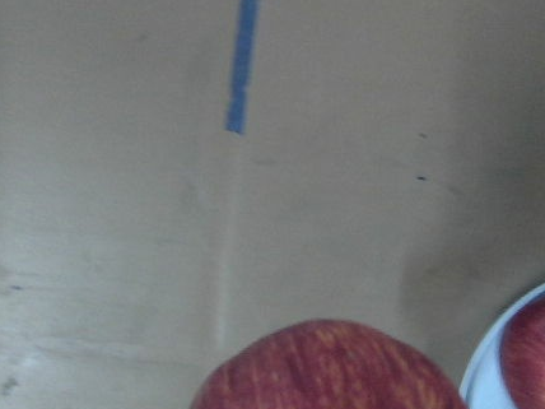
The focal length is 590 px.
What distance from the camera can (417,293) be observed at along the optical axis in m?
0.34

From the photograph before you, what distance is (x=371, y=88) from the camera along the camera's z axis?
0.33 m

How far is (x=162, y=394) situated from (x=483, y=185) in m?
0.22

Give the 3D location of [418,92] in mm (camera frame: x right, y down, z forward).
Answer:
(79, -61, 328)

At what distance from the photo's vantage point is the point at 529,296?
0.976ft

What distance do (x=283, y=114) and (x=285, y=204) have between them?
5.0 centimetres

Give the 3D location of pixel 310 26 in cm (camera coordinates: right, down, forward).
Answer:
(2.0, -9.5, 32.4)

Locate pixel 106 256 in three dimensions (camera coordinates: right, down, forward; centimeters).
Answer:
(-9.4, 3.0, 33.4)

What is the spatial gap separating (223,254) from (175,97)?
0.09m

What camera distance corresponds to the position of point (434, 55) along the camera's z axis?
1.072 feet

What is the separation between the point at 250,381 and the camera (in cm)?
11.6

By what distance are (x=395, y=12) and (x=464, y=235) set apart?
5.02 inches

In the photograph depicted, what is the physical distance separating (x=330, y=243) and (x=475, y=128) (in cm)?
10.2

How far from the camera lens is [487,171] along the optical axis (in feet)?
1.09

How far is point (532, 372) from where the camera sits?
0.27 meters

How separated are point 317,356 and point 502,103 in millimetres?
257

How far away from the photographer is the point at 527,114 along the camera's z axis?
330mm

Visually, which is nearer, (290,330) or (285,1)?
(290,330)

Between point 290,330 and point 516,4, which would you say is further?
point 516,4

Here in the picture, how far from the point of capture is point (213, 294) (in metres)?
0.34

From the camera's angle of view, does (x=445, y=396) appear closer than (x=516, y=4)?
Yes
